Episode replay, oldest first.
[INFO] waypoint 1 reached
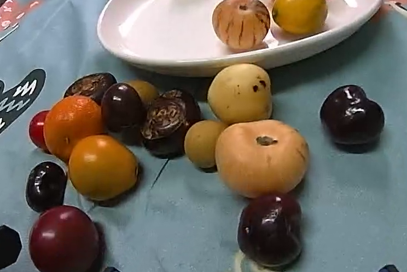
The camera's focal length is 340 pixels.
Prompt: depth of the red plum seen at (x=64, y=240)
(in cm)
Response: 14.3 centimetres

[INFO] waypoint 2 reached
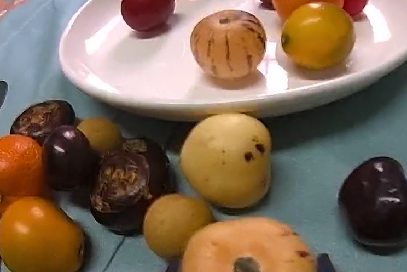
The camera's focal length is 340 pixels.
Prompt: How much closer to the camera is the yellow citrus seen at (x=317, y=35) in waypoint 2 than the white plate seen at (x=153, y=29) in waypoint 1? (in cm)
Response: 12.1 centimetres

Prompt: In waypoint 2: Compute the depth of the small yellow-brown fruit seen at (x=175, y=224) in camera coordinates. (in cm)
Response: 12.2 centimetres

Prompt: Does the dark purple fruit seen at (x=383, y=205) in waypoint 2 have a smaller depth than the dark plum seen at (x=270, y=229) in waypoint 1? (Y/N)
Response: Y

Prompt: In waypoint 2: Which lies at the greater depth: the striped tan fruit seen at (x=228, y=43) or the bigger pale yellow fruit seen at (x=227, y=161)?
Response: the striped tan fruit

